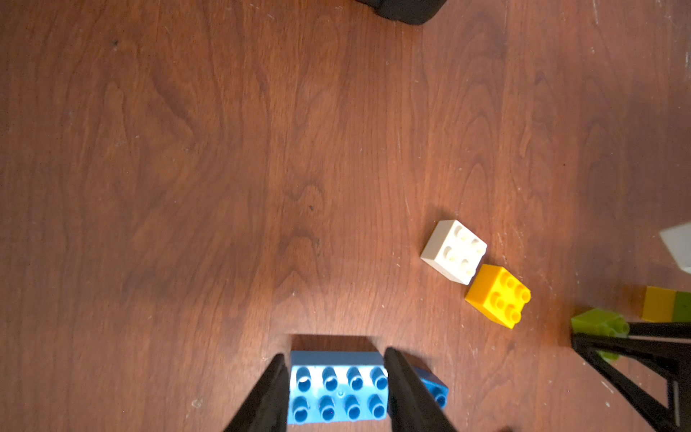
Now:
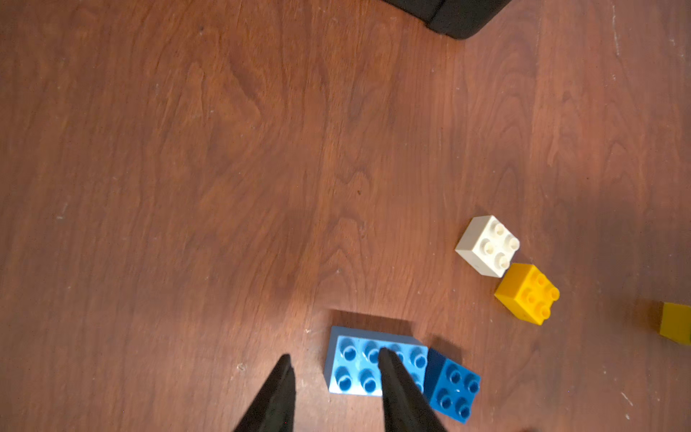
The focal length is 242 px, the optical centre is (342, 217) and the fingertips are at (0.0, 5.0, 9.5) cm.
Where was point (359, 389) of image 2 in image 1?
[317, 417]
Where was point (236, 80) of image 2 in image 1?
[162, 98]
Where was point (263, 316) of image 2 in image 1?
[215, 349]
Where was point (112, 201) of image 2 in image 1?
[34, 247]
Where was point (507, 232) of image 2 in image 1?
[473, 235]
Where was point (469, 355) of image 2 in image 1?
[440, 363]
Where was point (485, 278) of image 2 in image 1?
[454, 284]
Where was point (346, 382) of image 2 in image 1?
[302, 413]
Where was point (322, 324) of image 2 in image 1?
[280, 350]
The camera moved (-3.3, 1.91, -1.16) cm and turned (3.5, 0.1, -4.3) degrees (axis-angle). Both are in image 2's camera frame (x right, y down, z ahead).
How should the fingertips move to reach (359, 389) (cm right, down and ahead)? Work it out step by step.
In image 1: (317, 417)
Lens distortion: small
Corrected for the turn = (317, 417) rotated by (-3.5, -0.1, 4.3) degrees = (299, 441)
Parallax in x = 299 - 359 = -60 px
Pixels from centre = 299 - 342 = -43 px
Depth = (focal length × move right - pixels from centre × move ahead) / parallax = (242 × (-3.3) - (-43) × (-1.16)) / (-60) = (-798.6 - 49.88) / (-60) = -848.48 / (-60) = 14.1 cm
Right of the camera ≈ 1.0 cm
Down from the camera ≈ 9.4 cm
Offset = (right, down, depth) - fingertips = (1.0, 9.4, 14.1) - (0.0, 5.0, 9.5) = (1.0, 4.4, 4.6) cm
Is that point where the fingertips would close? no
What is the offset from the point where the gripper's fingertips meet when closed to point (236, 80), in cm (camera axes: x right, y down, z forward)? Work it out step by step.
In image 1: (162, 98)
Lens distortion: small
Corrected for the turn = (162, 98) rotated by (-3.5, -0.1, 4.3) degrees = (175, 103)
Parallax in x = 175 - 236 = -61 px
Pixels from centre = 175 - 342 = -167 px
Depth = (focal length × move right - pixels from centre × move ahead) / parallax = (242 × (-3.3) - (-167) × (-1.16)) / (-61) = (-798.6 - 193.72) / (-61) = -992.32 / (-61) = 16.3 cm
Right of the camera ≈ -7.1 cm
Down from the camera ≈ -8.6 cm
Offset = (right, down, depth) - fingertips = (-7.1, -8.6, 16.3) - (0.0, 5.0, 9.5) = (-7.1, -13.6, 6.8) cm
Is that point where the fingertips would close? no
